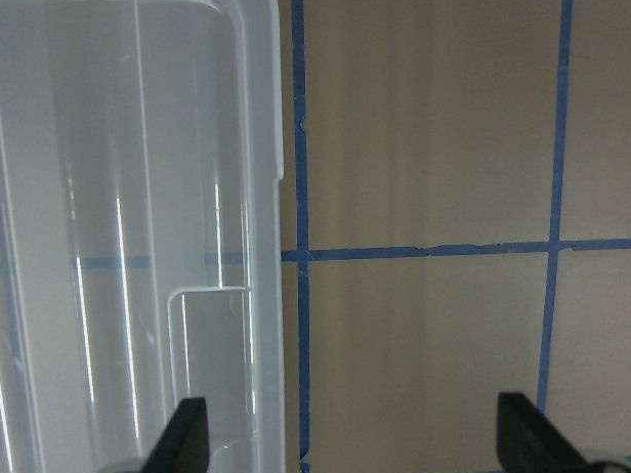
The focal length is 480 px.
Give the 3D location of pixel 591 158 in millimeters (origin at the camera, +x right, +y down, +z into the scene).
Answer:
(251, -71, 431)

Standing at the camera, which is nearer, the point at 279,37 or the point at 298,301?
the point at 279,37

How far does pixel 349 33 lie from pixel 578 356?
0.375 m

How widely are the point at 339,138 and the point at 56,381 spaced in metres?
0.321

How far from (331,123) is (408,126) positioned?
6.6 centimetres

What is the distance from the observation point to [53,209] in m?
0.383

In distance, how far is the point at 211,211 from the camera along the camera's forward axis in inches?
15.71

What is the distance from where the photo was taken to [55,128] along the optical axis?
0.371m

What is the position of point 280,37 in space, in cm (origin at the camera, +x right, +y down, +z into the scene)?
(-2.8, -15.9, 38.0)

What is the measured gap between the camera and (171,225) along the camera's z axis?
39.7 centimetres

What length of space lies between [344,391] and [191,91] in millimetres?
298

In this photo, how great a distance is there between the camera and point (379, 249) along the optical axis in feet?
1.389

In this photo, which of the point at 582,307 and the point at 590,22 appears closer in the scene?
the point at 590,22

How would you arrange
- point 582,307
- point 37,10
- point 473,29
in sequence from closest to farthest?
point 37,10 → point 473,29 → point 582,307

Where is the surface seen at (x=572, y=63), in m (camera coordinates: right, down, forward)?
(0.223, -0.150, 0.412)

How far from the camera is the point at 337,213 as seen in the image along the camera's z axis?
16.24 inches

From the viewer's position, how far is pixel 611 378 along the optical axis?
479 millimetres

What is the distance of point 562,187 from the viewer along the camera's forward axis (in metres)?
0.434

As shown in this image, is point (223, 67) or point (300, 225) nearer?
point (223, 67)

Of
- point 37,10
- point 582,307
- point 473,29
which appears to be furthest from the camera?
point 582,307

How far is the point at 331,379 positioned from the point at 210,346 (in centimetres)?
11.5

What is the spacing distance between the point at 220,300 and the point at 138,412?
12.7 centimetres

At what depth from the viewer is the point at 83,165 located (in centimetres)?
37.9
